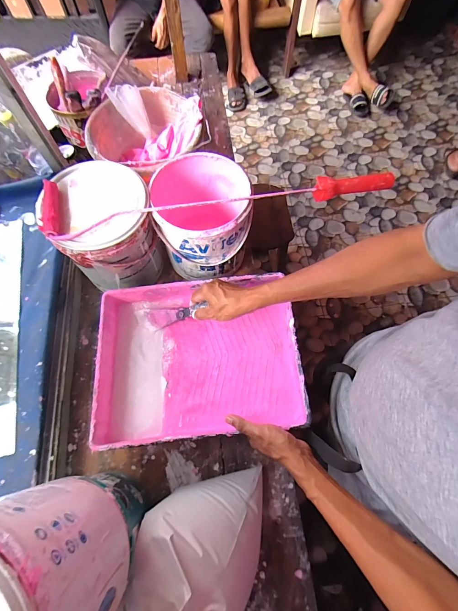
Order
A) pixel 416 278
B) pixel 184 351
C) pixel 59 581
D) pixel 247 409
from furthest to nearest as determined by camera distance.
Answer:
pixel 184 351 > pixel 247 409 > pixel 416 278 > pixel 59 581

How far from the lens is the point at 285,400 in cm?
49.2

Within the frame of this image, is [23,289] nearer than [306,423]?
No

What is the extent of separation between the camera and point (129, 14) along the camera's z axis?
5.089ft

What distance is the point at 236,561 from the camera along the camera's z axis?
41.2 cm

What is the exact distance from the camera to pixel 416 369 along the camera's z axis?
0.284 metres

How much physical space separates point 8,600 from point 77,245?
406 millimetres

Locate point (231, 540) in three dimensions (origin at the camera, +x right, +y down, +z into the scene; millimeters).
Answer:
(3, 334, 419)

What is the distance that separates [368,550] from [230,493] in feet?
0.711

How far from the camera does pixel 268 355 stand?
0.533 meters

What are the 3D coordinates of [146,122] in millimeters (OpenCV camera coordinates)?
(-190, -420, 667)

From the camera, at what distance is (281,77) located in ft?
6.744

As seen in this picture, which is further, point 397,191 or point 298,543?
point 397,191

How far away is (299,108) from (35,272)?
6.806 ft

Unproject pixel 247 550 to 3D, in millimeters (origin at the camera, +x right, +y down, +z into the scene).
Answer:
(27, 360, 432)

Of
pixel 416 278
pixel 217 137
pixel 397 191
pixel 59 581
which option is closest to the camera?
pixel 59 581

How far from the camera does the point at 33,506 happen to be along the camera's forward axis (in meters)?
0.260

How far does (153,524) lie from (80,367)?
0.326 meters

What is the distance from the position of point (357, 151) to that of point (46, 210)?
1942mm

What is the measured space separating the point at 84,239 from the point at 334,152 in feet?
6.007

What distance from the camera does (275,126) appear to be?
191.7 cm

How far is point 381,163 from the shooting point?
178.8cm

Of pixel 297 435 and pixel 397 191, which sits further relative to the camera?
pixel 397 191
